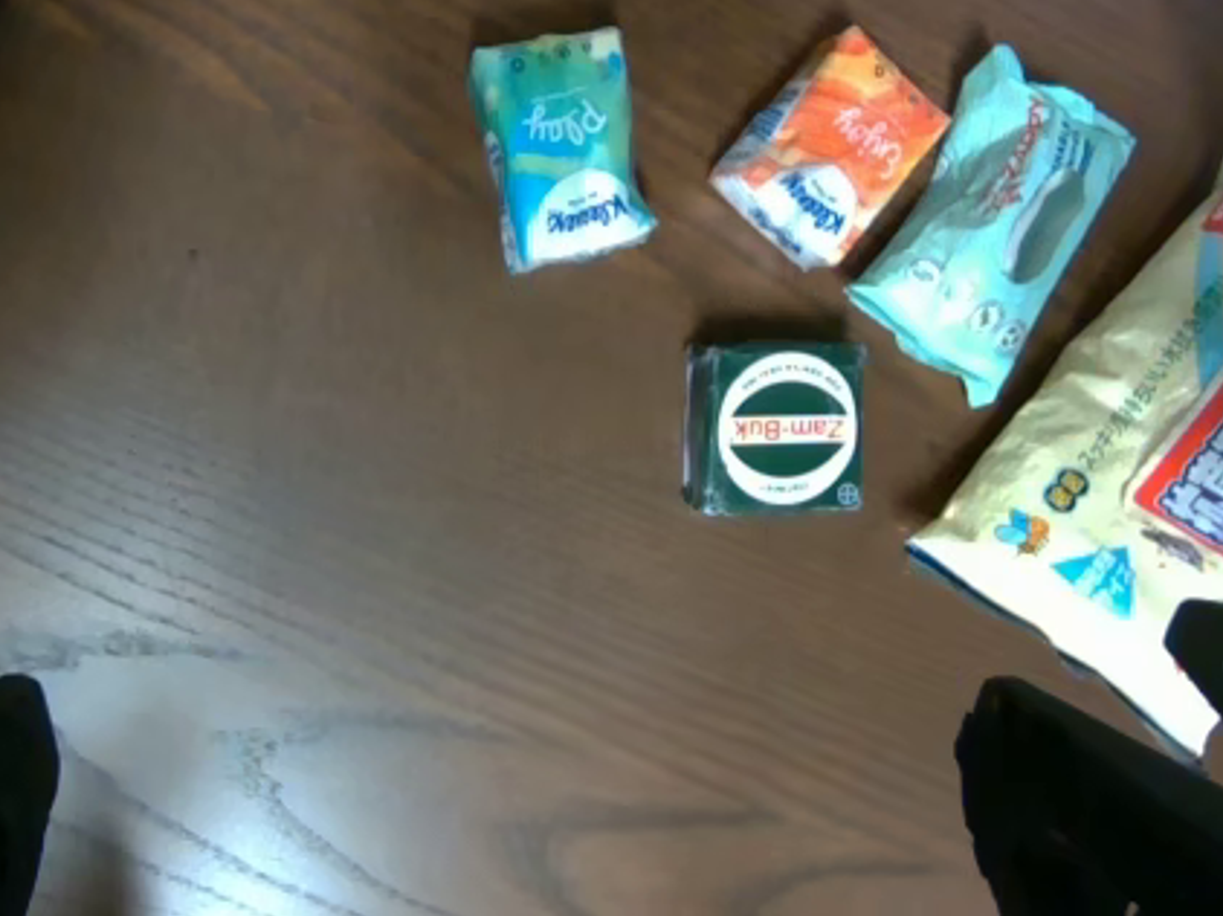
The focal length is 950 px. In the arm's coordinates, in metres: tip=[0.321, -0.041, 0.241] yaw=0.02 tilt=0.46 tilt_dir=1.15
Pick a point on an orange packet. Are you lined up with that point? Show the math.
Orange packet: pixel (824, 155)
Going straight down, the gripper lands at: (353, 466)
Gap right in the image ≈ 0.161 m
Gap up in the image ≈ 0.113 m
Image right, in the arm's axes = (cos(yaw), sin(yaw)) = (cos(0.02), sin(0.02)) = (1.000, 0.020)
Image up, in the arm's axes = (-sin(yaw), cos(yaw)) = (-0.020, 1.000)
Move = gap right × image right + gap up × image up = 0.161 × (1.000, 0.020) + 0.113 × (-0.020, 1.000) = (0.159, 0.116) m
Goal = tip + move = (0.321, -0.041) + (0.159, 0.116) = (0.480, 0.075) m
Length of the move = √(0.159² + 0.116²) = 0.197 m
Lined up (within 0.02 m)? 0.197 ≥ 0.02, so no
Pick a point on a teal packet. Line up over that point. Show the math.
Teal packet: pixel (960, 282)
Going straight down, the gripper lands at: (353, 466)
Gap right in the image ≈ 0.214 m
Gap up in the image ≈ 0.070 m
Image right, in the arm's axes = (cos(yaw), sin(yaw)) = (cos(0.02), sin(0.02)) = (1.000, 0.020)
Image up, in the arm's axes = (-sin(yaw), cos(yaw)) = (-0.020, 1.000)
Move = gap right × image right + gap up × image up = 0.214 × (1.000, 0.020) + 0.070 × (-0.020, 1.000) = (0.213, 0.074) m
Goal = tip + move = (0.321, -0.041) + (0.213, 0.074) = (0.534, 0.033) m
Length of the move = √(0.213² + 0.074²) = 0.225 m
Already lined up (within 0.02 m)? 0.225 ≥ 0.02, so no
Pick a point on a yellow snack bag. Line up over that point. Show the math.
Yellow snack bag: pixel (1198, 471)
Going straight down, the gripper lands at: (353, 466)
Gap right in the image ≈ 0.307 m
Gap up in the image ≈ 0.002 m
Image right, in the arm's axes = (cos(yaw), sin(yaw)) = (cos(0.02), sin(0.02)) = (1.000, 0.020)
Image up, in the arm's axes = (-sin(yaw), cos(yaw)) = (-0.020, 1.000)
Move = gap right × image right + gap up × image up = 0.307 × (1.000, 0.020) + 0.002 × (-0.020, 1.000) = (0.307, 0.008) m
Goal = tip + move = (0.321, -0.041) + (0.307, 0.008) = (0.628, -0.033) m
Length of the move = √(0.307² + 0.008²) = 0.307 m
Already lined up (within 0.02 m)? 0.307 ≥ 0.02, so no
